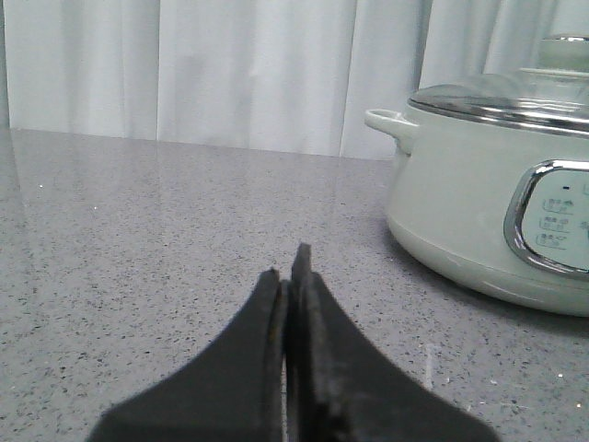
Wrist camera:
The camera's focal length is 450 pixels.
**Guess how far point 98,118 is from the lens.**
76.9 cm

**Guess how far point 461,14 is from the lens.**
69.9 cm

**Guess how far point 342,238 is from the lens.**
43.7 cm

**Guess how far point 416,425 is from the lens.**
5.6 cm

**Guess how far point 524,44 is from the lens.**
72.3 cm

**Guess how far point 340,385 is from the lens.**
6.7 cm

